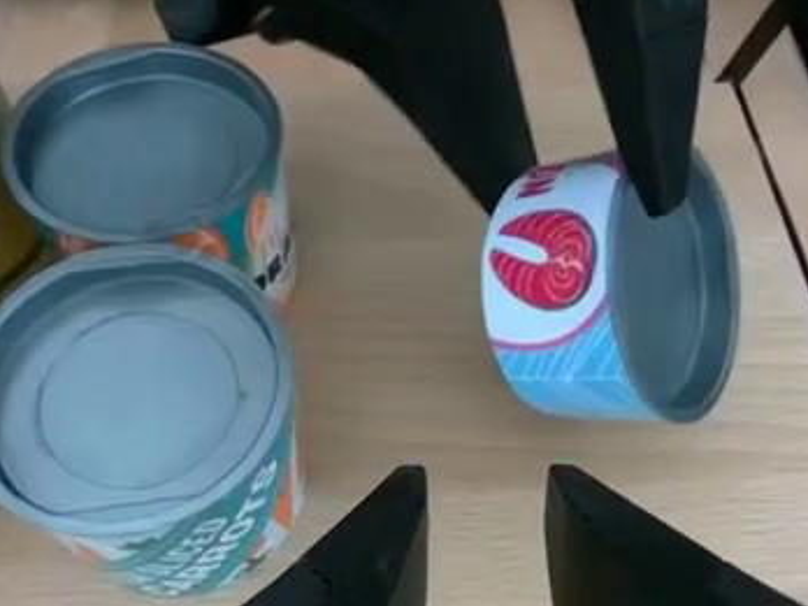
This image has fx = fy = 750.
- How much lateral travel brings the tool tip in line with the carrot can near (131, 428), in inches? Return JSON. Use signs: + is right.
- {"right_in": -2.6}
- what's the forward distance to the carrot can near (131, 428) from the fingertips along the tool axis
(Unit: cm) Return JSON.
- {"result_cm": 4.0}
